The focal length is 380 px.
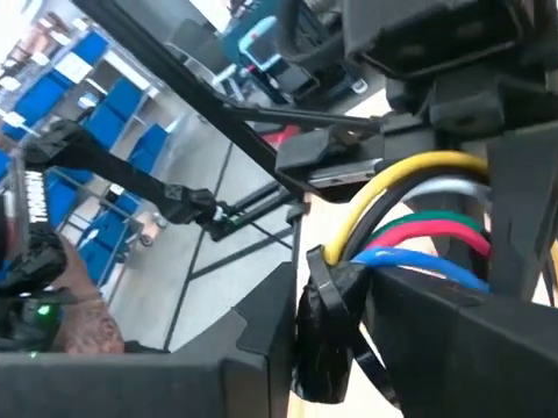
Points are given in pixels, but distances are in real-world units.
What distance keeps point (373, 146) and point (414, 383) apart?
12.4 centimetres

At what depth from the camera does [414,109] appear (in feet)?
0.494

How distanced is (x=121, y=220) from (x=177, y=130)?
1.572 meters

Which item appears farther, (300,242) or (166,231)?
(166,231)

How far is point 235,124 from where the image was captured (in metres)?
0.650

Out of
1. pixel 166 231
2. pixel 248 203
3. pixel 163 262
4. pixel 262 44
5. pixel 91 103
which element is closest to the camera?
pixel 248 203

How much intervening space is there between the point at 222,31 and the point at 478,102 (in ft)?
8.444

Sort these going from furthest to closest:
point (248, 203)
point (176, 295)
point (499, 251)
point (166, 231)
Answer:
point (166, 231)
point (176, 295)
point (248, 203)
point (499, 251)

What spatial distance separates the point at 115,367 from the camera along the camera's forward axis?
0.116ft

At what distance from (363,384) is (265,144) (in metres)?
0.430

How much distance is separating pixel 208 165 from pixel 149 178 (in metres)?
3.087

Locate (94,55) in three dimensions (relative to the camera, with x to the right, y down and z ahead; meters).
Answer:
(-1.872, -1.568, 3.876)

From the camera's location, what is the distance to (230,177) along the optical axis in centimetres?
331.3

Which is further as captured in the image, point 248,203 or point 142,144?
point 142,144

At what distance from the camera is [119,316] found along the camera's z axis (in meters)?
3.279

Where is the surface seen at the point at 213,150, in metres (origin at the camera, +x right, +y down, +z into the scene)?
(-0.684, -0.614, 3.971)

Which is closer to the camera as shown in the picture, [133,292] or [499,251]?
[499,251]

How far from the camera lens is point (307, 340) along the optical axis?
89 millimetres

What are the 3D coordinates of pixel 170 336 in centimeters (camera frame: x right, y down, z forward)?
(-71.7, 84.3, 250.4)

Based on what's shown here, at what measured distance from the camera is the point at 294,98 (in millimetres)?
2736

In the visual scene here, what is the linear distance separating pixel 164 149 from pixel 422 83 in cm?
466.9

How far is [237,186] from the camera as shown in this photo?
3.110 metres

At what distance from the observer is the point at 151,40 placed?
1.872 ft
